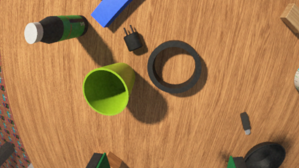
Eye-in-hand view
* **end effector line-up move for the block seen at (116, 0) (inches; count left and down as positive):** [+3.9, -5.6]
* **lateral correction for the cup (inches; count left as positive):** +5.1
* **forward reach from fingertips to the plug seen at (132, 40) (inches):** 8.3
* **EE vertical move in image to aim at the plug seen at (132, 40):** up
* **wrist-cam vertical offset from the gripper's centerline to the bottle (inches; count down as positive):** -4.1
* **lateral move to align with the bottle (inches; positive means left):** +6.9
* **measured fingertip distance to the roll of tape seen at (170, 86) (inches):** 8.5
* **the plug seen at (132, 40) side relative to gripper (left/right):** left
